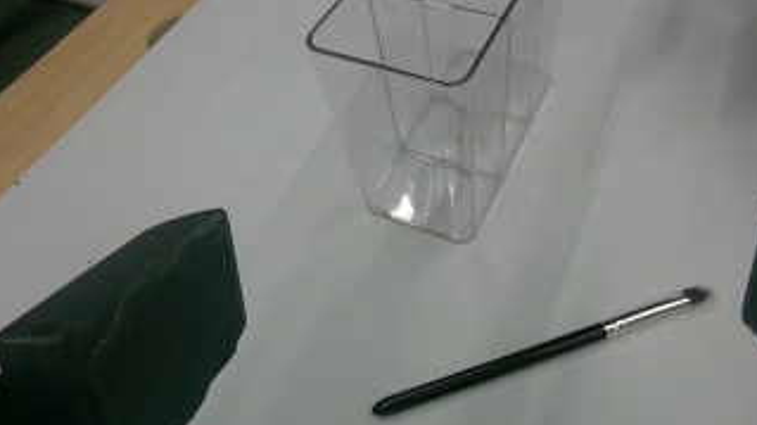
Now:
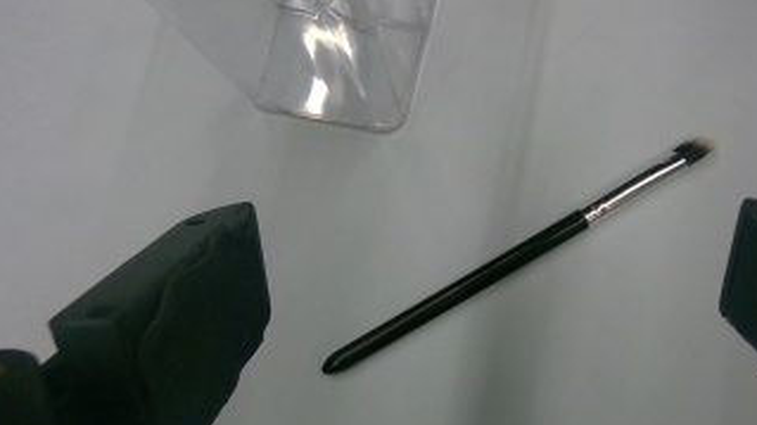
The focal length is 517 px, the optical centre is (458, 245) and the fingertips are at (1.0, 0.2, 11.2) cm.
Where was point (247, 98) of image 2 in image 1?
[364, 202]
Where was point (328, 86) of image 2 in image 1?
[424, 204]
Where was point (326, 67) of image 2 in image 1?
[424, 192]
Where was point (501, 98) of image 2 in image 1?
[551, 234]
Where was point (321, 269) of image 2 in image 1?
[387, 333]
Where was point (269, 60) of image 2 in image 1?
[386, 181]
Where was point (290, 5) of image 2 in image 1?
[409, 148]
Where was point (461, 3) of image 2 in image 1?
[528, 171]
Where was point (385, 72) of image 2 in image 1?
[469, 201]
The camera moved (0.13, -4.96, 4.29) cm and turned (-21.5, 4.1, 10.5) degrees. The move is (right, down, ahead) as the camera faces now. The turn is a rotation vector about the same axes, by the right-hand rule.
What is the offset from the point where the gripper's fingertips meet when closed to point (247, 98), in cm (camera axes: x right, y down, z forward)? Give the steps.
In image 1: (364, 202)
Lens distortion: small
Without the rotation = (364, 202) rotated by (21.5, -4.1, -10.5) degrees = (287, 13)
Shift in y = 13 − 98 = -85 px
Pixels from centre = 13 − 245 = -232 px
Depth = (focal length × move down − pixels from centre × move ahead) / shift = (517 × (-4.96) − (-232) × 4.29) / (-85) = (-2564.32 − (-995.28)) / (-85) = -1569.04 / (-85) = 18.5 cm
Right of the camera = (x − centre x) × depth / focal length = (247 − 458) × 18.5 / 517 = -7.6 cm
Down from the camera = (y − centre y) × depth / focal length = (98 − 245) × 18.5 / 517 = -5.3 cm
Offset = (right, down, depth) − fingertips = (-7.6, -5.3, 18.5) − (1.0, 0.2, 11.2) = (-8.6, -5.5, 7.3) cm
Is that point where the fingertips would close? no
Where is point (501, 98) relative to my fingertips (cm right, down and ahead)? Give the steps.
In image 1: (551, 234)
Lens distortion: small
Without the rotation = (551, 234) rotated by (21.5, -4.1, -10.5) degrees = (497, 15)
Shift in y = 15 − 98 = -83 px
Pixels from centre = 15 − 245 = -230 px
Depth = (focal length × move down − pixels from centre × move ahead) / shift = (517 × (-4.96) − (-230) × 4.29) / (-83) = (-2564.32 − (-986.7)) / (-83) = -1577.62 / (-83) = 19.0 cm
Right of the camera = (x − centre x) × depth / focal length = (501 − 458) × 19.0 / 517 = 1.6 cm
Down from the camera = (y − centre y) × depth / focal length = (98 − 245) × 19.0 / 517 = -5.4 cm
Offset = (right, down, depth) − fingertips = (1.6, -5.4, 19.0) − (1.0, 0.2, 11.2) = (0.6, -5.6, 7.8) cm
Is that point where the fingertips would close? no
